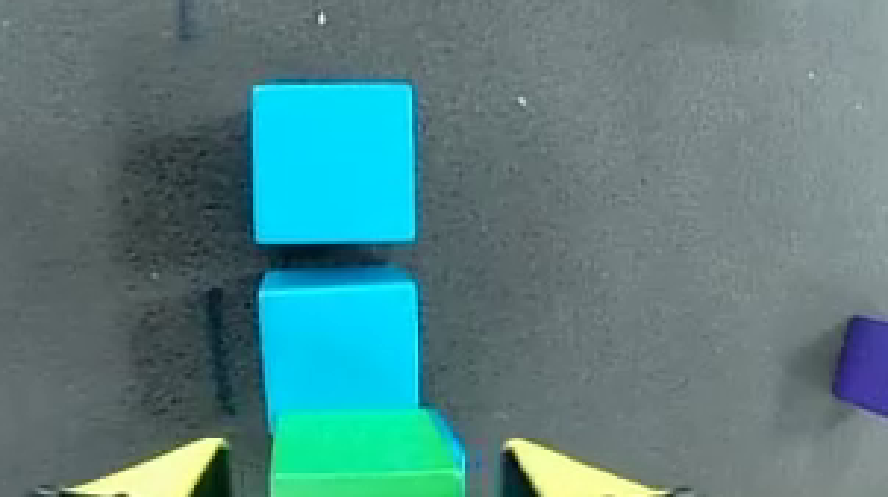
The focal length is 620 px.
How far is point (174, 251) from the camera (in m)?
0.14
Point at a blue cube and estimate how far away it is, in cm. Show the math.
Pixel: (330, 145)
Edge pixels: (254, 163), (413, 163)
Span in the image = 413 - 254 = 159 px
Physical span ≈ 2.9 cm
Depth = focal length · physical span / span in the image = 620 · 2.9 / 159 = 11.3 cm
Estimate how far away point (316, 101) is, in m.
0.11
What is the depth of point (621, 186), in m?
0.15
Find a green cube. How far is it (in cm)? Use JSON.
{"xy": [366, 480], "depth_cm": 8.8}
